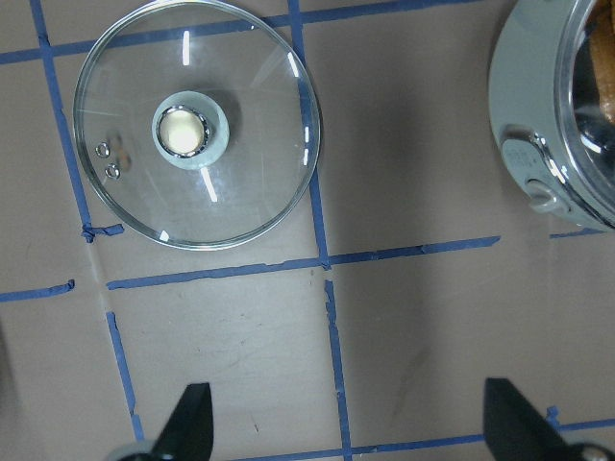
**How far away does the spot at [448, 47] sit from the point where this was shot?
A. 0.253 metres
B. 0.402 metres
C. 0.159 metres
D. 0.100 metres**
B.

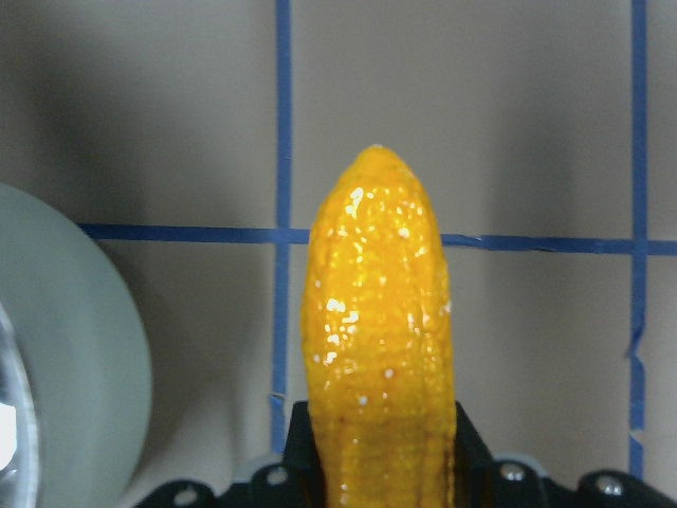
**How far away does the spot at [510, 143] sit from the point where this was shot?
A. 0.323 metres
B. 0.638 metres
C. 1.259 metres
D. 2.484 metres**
A.

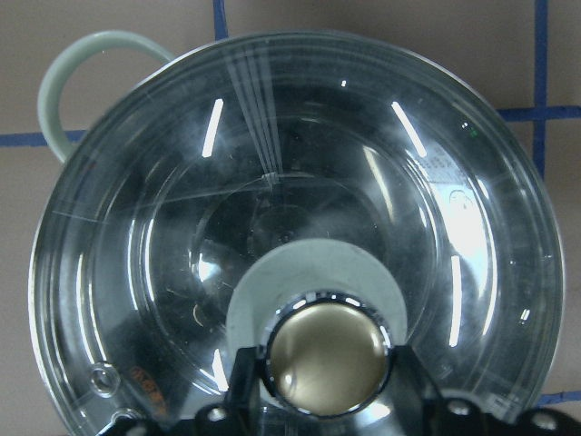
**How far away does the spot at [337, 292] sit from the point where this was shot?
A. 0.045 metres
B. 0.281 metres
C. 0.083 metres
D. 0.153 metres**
D.

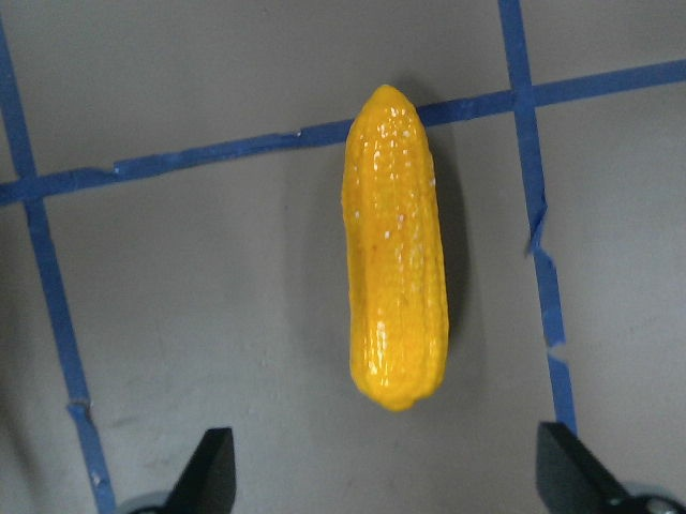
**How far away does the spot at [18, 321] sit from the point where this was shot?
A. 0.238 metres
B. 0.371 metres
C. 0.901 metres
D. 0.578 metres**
A.

